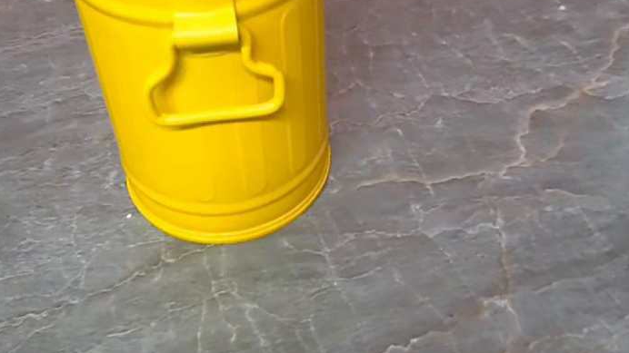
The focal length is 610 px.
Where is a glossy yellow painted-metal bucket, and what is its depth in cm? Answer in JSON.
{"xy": [204, 37], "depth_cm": 18.2}
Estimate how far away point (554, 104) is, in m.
0.31
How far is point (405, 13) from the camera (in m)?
0.37
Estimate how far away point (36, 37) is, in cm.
35.6
